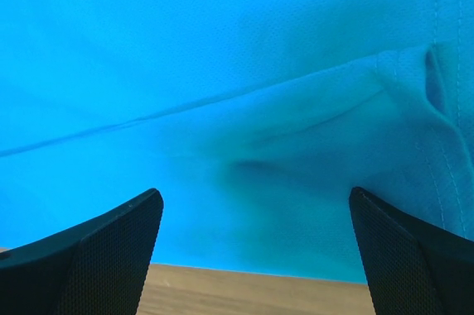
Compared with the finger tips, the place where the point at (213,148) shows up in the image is higher.
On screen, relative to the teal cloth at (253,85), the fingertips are lower.
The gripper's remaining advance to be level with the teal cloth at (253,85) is 3.9cm.
